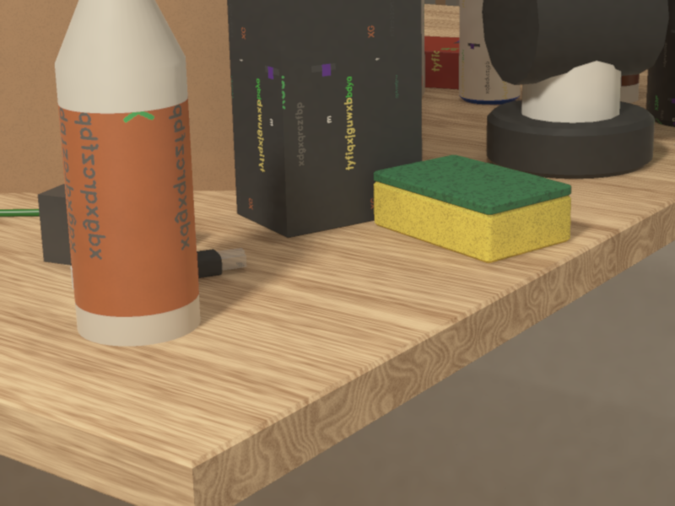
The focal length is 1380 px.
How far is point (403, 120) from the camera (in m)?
0.849
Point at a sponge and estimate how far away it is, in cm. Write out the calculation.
Pixel: (472, 207)
Endpoints: (374, 183), (570, 234)
Apparent size = sqrt((570 - 374)^2 + (234 - 183)^2) = 203 px
True size ≈ 12.2 cm
Depth = focal length * true size / apparent size = 1380 * 12.2 / 203 = 82.9 cm
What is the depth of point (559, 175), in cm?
94.2
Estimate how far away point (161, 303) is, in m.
0.661
